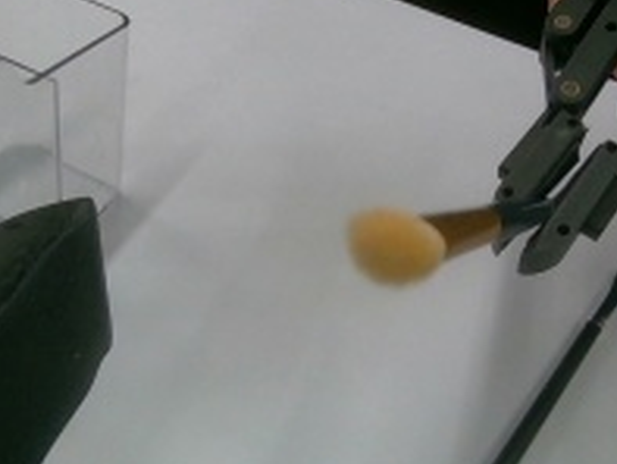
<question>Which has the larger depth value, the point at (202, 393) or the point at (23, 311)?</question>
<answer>the point at (202, 393)</answer>
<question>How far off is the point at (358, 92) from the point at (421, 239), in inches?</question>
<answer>approx. 13.0 in</answer>
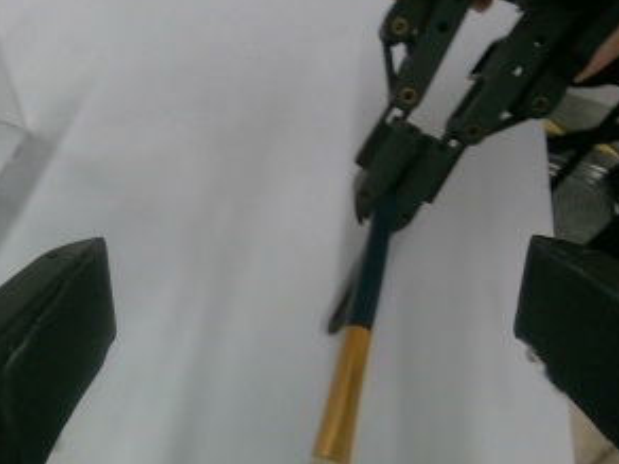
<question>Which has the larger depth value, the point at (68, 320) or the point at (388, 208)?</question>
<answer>the point at (388, 208)</answer>
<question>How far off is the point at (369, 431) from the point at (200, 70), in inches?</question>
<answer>approx. 9.1 in</answer>
